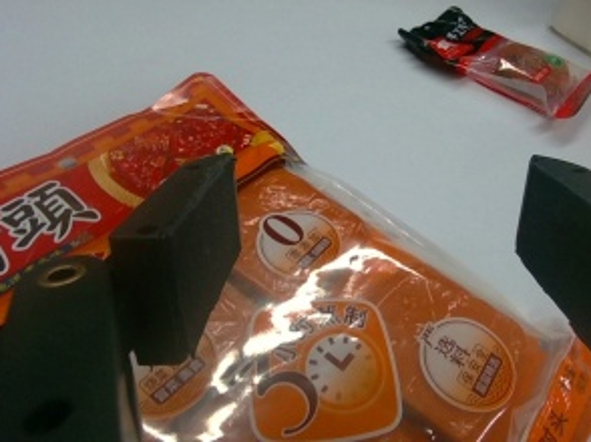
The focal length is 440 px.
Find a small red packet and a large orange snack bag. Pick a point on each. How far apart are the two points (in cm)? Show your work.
Small red packet: pixel (533, 75), depth ≈ 32.2 cm
Large orange snack bag: pixel (354, 350), depth ≈ 15.3 cm
Offset in the image plane ≈ 19.7 cm
Depth offset = 32.2 − 15.3 = 16.9 cm
Total distance = √(offset in the image plane² + depth offset²) = √(19.7² + 16.9²) = 26.0 cm
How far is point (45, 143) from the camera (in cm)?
22.1
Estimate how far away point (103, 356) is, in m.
0.054
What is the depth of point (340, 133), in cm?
27.0
